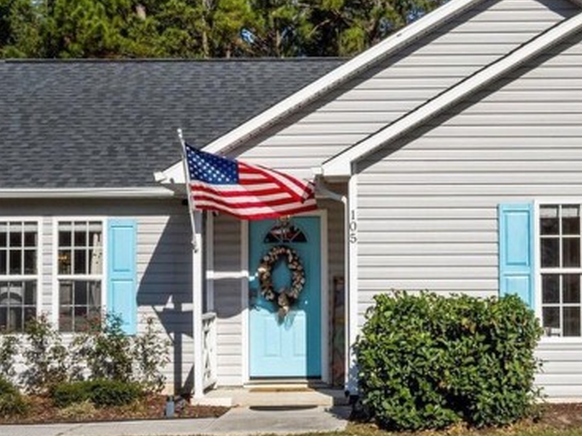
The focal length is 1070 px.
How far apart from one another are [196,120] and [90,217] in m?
2.40

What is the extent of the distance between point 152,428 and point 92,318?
2938mm

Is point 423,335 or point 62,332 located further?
point 62,332

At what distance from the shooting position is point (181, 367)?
13.7 meters

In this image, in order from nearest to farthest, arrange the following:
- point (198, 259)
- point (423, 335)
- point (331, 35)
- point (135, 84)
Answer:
point (423, 335) < point (198, 259) < point (135, 84) < point (331, 35)

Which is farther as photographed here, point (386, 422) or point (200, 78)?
point (200, 78)

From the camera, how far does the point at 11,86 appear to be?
1686 centimetres

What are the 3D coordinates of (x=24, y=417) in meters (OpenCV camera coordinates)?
(-2.98, 2.25, 12.35)

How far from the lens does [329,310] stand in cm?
1352

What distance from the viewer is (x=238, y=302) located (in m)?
13.6

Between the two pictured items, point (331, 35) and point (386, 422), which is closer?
point (386, 422)

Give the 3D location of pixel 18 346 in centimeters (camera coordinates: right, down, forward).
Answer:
(-341, 162, 1380)

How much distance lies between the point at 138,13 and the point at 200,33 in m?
2.01

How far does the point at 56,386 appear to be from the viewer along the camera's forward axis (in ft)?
41.9

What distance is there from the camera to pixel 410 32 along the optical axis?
1345 cm

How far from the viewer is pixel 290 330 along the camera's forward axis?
13581mm

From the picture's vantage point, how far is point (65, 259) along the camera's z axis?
13.9 meters

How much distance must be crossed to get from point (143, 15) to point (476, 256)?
17.7 metres

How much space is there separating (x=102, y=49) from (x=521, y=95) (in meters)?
15.5

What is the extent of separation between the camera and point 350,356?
11.9m

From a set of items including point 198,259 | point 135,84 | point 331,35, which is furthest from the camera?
point 331,35

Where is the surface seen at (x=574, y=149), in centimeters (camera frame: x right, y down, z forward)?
(314, -76, 1165)

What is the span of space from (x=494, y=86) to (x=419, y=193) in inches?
57.0
